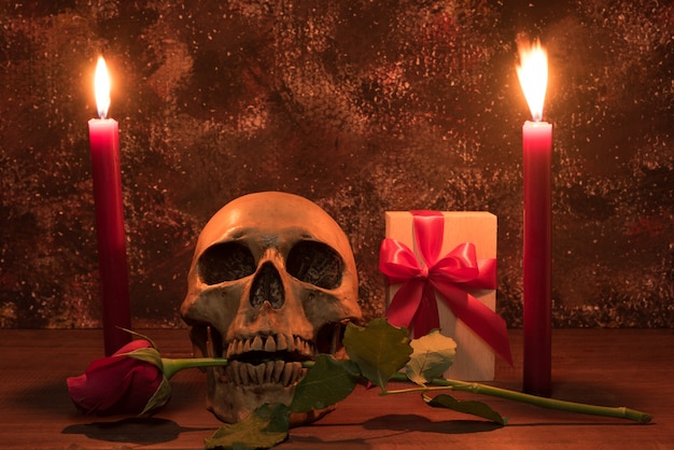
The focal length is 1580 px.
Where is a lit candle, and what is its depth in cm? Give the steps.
Pixel: (536, 222)
Endpoints: (536, 41), (539, 393)
Apparent span = sqrt((539 - 536)**2 + (393 - 41)**2) = 352 px
Physical span ~ 28.0 cm
Distance = focal length * physical span / apparent span = 1580 * 28.0 / 352 = 125.7 cm
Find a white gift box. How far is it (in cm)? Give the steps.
Pixel: (452, 327)
Endpoints: (441, 213), (478, 379)
Apparent span = sqrt((478 - 441)**2 + (379 - 213)**2) = 170 px
Physical span ~ 14.3 cm
Distance = focal length * physical span / apparent span = 1580 * 14.3 / 170 = 132.9 cm
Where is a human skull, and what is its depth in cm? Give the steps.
Pixel: (267, 299)
Endpoints: (239, 420), (291, 194)
Apparent span = sqrt((291 - 239)**2 + (420 - 194)**2) = 232 px
Physical span ~ 18.4 cm
Distance = focal length * physical span / apparent span = 1580 * 18.4 / 232 = 125.3 cm
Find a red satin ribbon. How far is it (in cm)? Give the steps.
Pixel: (440, 282)
Endpoints: (387, 238), (511, 356)
Apparent span = sqrt((511 - 387)**2 + (356 - 238)**2) = 171 px
Physical span ~ 14.3 cm
Distance = focal length * physical span / apparent span = 1580 * 14.3 / 171 = 132.1 cm
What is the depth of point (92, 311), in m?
1.499
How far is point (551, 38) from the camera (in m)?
1.437
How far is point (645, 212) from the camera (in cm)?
146.2
